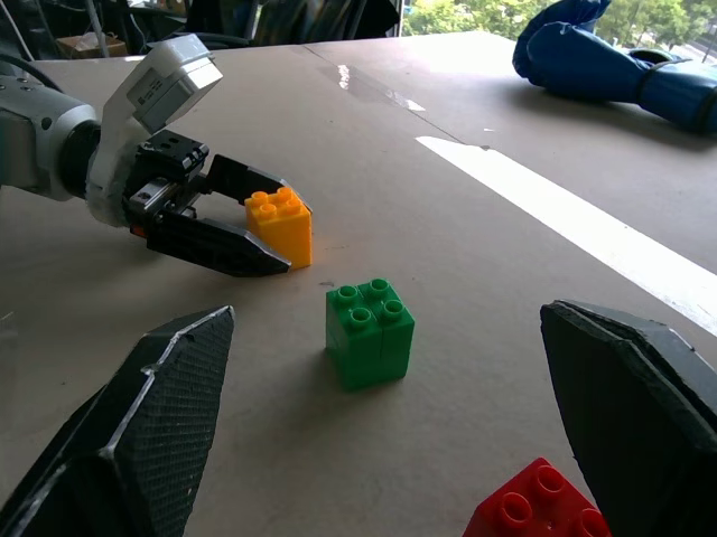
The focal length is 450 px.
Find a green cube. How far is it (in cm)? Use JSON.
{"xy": [371, 329], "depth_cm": 18.6}
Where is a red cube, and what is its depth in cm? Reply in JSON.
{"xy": [536, 508], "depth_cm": 12.5}
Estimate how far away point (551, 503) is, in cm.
12.6
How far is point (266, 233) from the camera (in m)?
0.250
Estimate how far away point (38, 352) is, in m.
0.212
